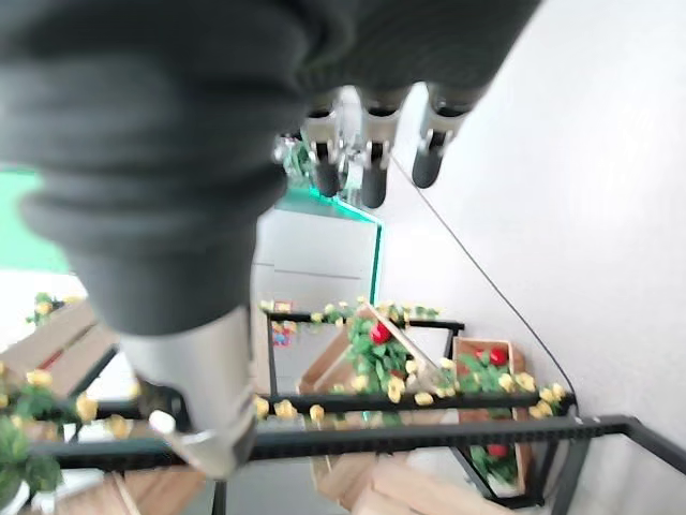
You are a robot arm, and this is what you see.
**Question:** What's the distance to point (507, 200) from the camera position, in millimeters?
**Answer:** The depth is 1139 millimeters.

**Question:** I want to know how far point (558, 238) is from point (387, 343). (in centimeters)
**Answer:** That's roughly 56 centimeters.

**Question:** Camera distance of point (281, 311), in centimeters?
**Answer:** Close to 120 centimeters.

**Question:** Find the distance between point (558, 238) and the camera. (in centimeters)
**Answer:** It's 95 centimeters away.

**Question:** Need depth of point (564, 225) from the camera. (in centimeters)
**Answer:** 94 centimeters.

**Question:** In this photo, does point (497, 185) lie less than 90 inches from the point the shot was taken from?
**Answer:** Yes.

